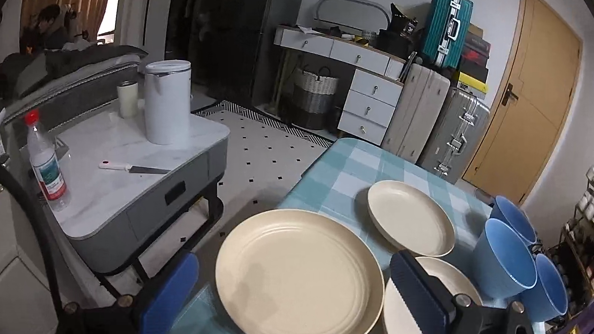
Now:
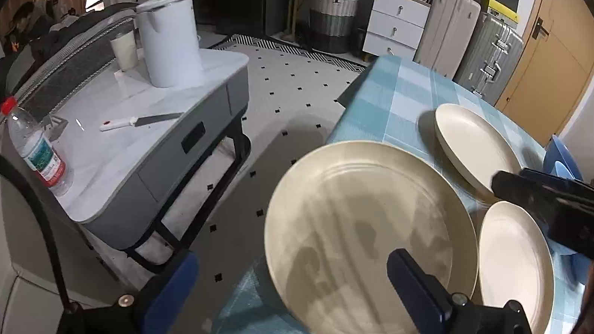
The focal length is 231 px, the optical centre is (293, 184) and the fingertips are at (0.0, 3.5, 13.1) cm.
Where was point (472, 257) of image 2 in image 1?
[378, 299]
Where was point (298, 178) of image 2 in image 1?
[243, 231]
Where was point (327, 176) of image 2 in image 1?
[266, 233]
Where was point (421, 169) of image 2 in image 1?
[345, 234]
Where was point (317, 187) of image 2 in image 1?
[259, 239]
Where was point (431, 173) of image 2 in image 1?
[353, 237]
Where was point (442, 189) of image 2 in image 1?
[359, 248]
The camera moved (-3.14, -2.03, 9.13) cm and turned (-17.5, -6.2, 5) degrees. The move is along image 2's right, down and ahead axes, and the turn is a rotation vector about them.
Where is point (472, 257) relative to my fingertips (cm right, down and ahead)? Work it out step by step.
In image 1: (378, 299)
Lens distortion: too large to triangulate
Depth by eye ≈ 15.8 cm
Right of the camera ≈ 16.6 cm
Down from the camera ≈ 6.8 cm
From the fingertips = (right, down, depth) - fingertips = (16.6, 6.8, 15.8) - (0.0, 3.5, 13.1) = (16.6, 3.3, 2.7) cm
Between the fingers? no
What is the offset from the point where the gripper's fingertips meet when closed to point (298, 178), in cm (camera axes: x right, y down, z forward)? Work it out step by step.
In image 1: (243, 231)
Lens distortion: small
With the camera's turn undone = (243, 231) rotated by (17.5, 6.2, -5) degrees = (271, 163)
Disparity in x = 271 - 298 = -27 px
Pixels from centre = 271 - 293 = -22 px
Depth = (focal length · move right - pixels from centre · move ahead) / disparity = (231 · (-3.14) - (-22) · 9.13) / (-27) = (-725.34 - (-200.86)) / (-27) = -524.48 / (-27) = 19.4 cm
Right of the camera = (x - centre x) · depth / focal length = (298 - 293) · 19.4 / 231 = 0.4 cm
Down from the camera = (y - centre y) · depth / focal length = (178 - 184) · 19.4 / 231 = -0.5 cm
From the fingertips = (right, down, depth) - fingertips = (0.4, -0.5, 19.4) - (0.0, 3.5, 13.1) = (0.4, -4.0, 6.3) cm
Between the fingers? no
